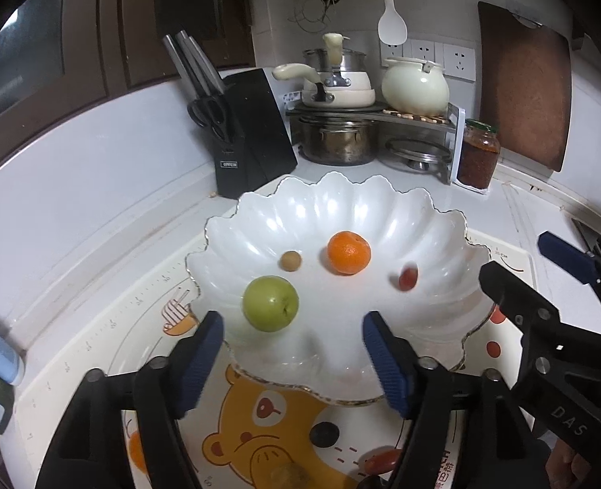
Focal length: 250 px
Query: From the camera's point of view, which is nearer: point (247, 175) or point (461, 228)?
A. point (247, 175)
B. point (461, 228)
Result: B
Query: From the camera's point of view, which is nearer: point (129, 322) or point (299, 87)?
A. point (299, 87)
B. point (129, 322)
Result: B
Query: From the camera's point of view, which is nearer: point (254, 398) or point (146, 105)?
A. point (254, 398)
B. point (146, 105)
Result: A
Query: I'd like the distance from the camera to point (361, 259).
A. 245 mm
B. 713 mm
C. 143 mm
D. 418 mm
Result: A
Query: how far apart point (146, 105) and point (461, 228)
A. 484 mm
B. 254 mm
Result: A
